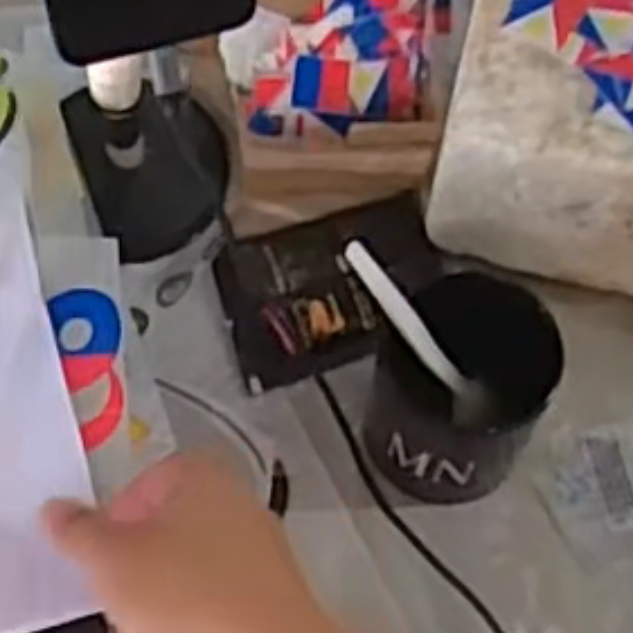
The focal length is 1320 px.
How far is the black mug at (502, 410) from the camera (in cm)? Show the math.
Edge pixels: (463, 268), (463, 504)
Actual size ≈ 11.2 cm
Size in pixels = 504 - 268 = 236 px
Distance = focal length × actual size / size in pixels = 1320 × 11.2 / 236 = 62.6 cm
